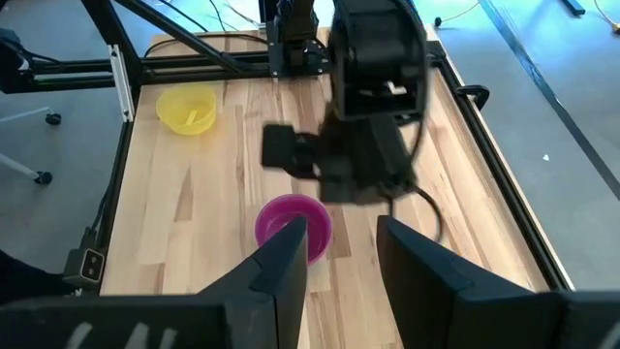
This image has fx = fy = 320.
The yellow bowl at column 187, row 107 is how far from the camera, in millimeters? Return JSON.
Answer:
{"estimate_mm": 695}
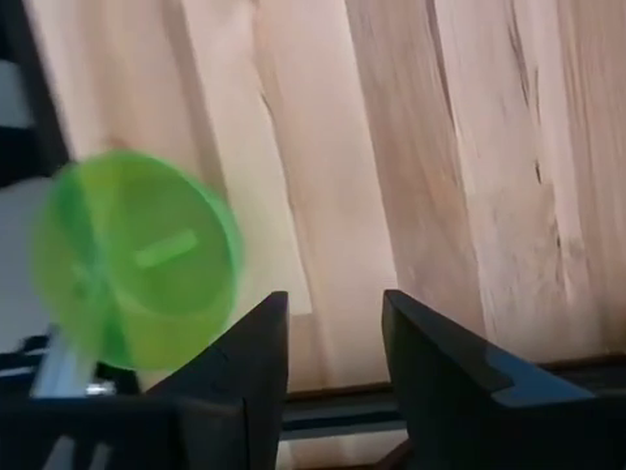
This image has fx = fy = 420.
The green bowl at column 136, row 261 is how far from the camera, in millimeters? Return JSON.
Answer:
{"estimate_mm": 272}
